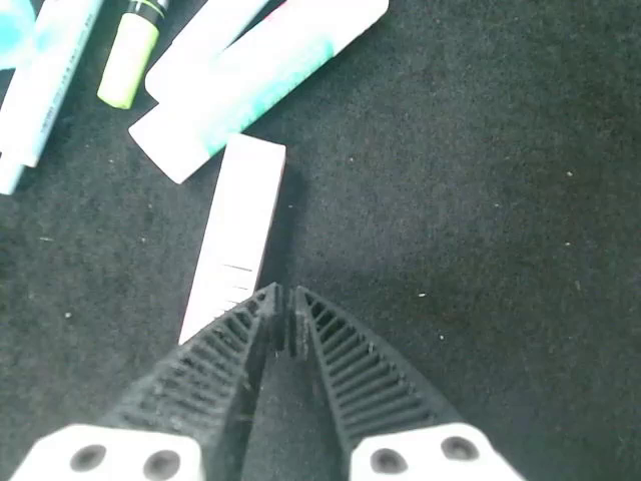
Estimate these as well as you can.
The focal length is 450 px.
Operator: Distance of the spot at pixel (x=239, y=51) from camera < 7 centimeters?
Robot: No.
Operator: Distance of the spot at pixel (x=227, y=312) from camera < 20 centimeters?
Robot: Yes.
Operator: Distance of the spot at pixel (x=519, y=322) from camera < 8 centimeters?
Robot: No.
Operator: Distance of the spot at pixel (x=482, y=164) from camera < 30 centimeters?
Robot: Yes.
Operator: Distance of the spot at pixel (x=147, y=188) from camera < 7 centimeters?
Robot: No.
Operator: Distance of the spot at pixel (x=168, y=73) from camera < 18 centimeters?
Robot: Yes.
